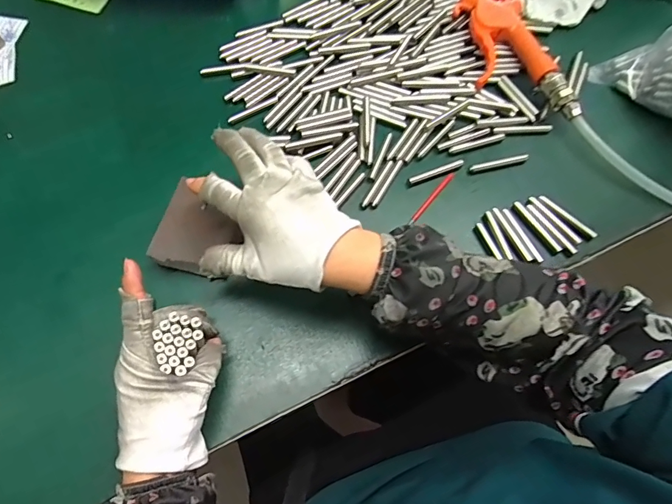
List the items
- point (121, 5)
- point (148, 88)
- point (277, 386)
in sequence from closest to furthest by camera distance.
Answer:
point (277, 386) < point (148, 88) < point (121, 5)

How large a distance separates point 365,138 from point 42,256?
1.111 ft

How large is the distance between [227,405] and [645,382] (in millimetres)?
274

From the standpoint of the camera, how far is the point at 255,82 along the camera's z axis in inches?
18.24

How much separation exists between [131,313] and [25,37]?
0.44 meters

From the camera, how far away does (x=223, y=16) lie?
516mm

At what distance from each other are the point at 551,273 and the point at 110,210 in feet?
1.30

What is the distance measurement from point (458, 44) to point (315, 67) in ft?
0.53

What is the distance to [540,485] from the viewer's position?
0.794ft

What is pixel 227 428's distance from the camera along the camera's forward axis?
32.5 cm

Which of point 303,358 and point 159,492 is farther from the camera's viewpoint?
point 303,358

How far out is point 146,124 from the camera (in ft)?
1.46

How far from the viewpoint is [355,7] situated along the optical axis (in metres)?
0.52

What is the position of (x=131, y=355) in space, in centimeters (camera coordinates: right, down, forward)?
(-14.2, 7.1, 27.5)

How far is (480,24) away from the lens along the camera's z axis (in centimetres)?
49.5

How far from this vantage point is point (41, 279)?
370 mm

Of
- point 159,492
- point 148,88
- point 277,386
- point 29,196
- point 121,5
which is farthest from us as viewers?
point 121,5

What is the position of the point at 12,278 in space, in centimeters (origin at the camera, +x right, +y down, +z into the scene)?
(-30.5, 2.4, 36.3)

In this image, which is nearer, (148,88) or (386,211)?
(386,211)

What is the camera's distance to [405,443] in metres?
0.68

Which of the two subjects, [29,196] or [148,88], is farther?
[148,88]

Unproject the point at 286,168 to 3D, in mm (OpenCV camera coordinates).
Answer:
(-41, -66, 332)

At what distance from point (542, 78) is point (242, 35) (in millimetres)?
330
